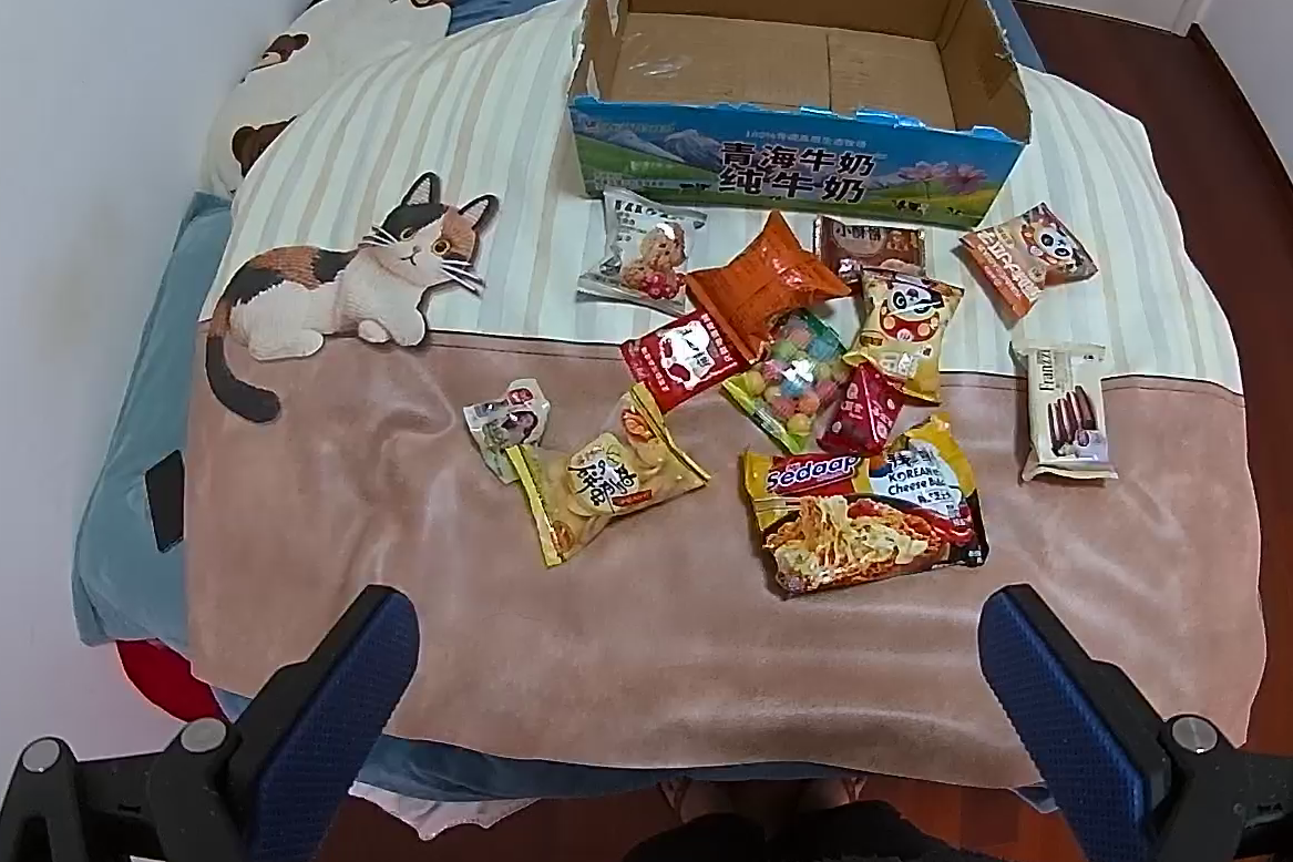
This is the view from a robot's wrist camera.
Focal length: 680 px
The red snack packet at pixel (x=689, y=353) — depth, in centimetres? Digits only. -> 54.9
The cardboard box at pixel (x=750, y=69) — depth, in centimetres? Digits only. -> 64.3
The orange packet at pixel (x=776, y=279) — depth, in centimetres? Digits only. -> 52.9
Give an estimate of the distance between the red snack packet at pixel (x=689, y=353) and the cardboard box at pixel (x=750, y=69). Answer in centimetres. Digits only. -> 32.1
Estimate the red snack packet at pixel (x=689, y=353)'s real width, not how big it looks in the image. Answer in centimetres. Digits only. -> 8.0
